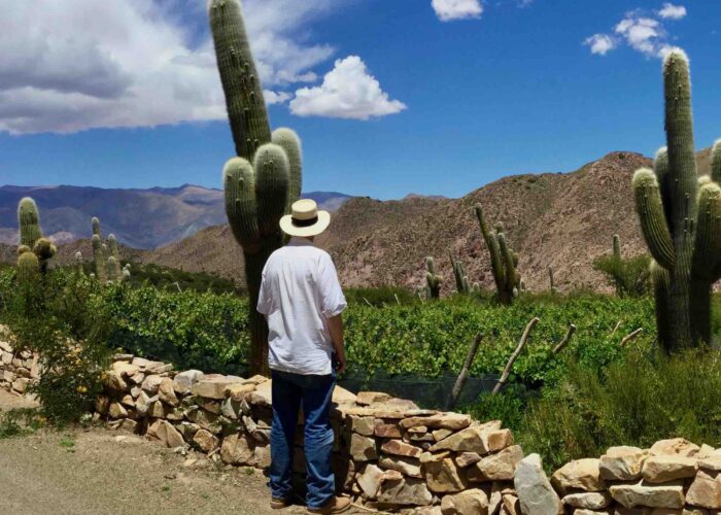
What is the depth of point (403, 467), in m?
5.359
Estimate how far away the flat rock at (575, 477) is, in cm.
450.4
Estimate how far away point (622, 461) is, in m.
4.309
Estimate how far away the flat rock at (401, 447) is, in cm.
534.8
